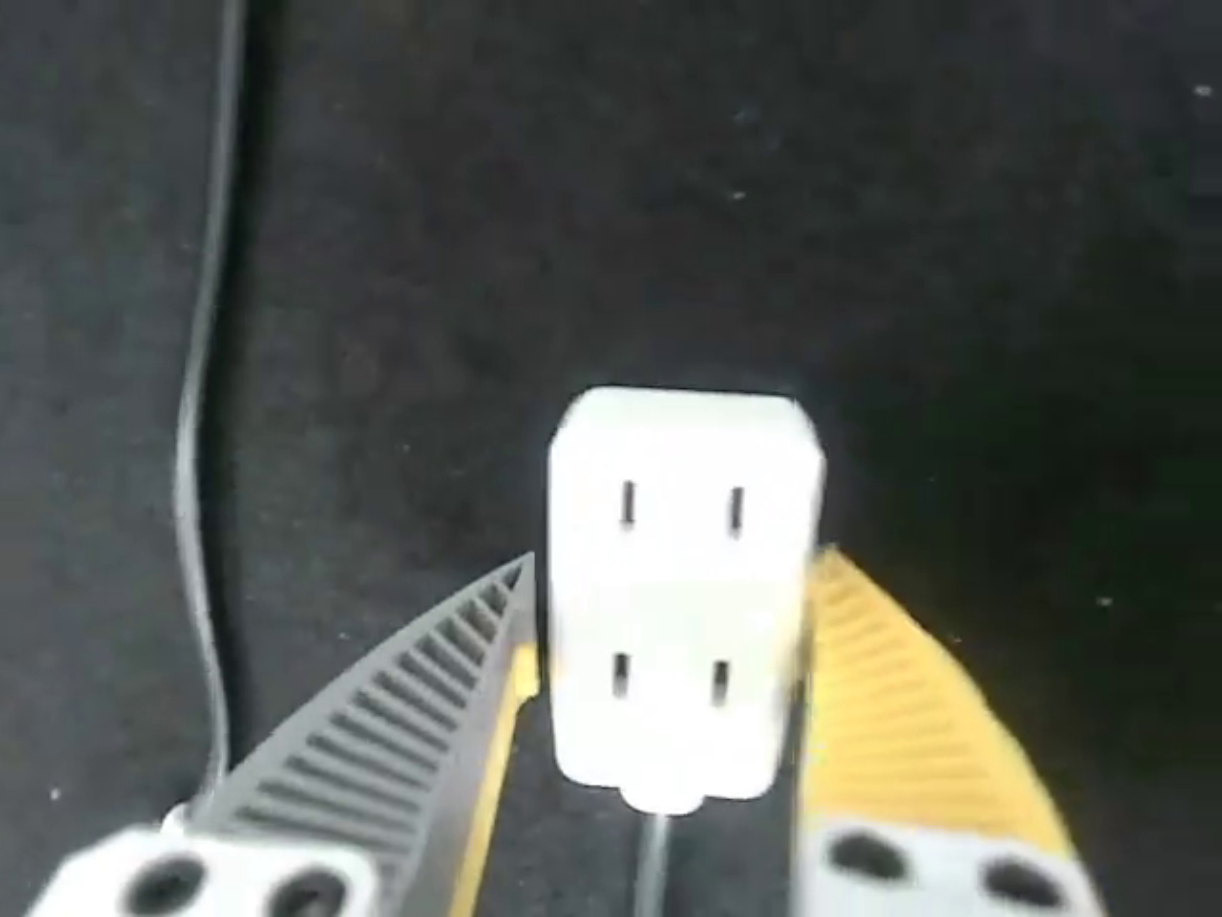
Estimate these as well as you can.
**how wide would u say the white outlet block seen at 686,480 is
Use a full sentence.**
The white outlet block seen at 686,480 measures 35 mm across.

